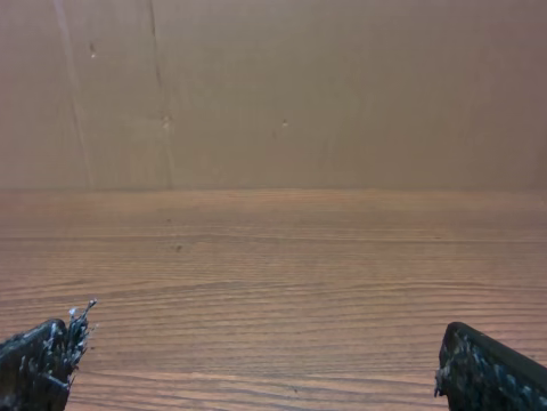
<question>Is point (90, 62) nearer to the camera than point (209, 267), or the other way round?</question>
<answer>That would be point (209, 267).</answer>
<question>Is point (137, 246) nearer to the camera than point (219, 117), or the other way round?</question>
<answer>That would be point (137, 246).</answer>
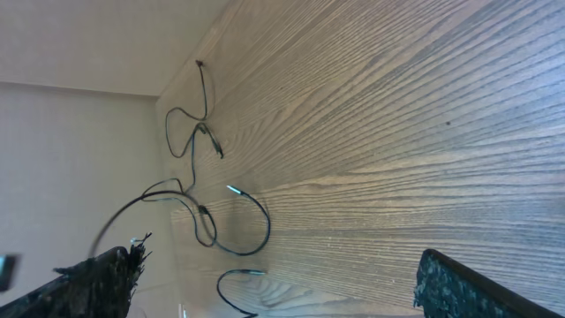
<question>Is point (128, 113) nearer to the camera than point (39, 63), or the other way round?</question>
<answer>That would be point (39, 63).</answer>
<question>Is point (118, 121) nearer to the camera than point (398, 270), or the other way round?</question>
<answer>That would be point (398, 270).</answer>
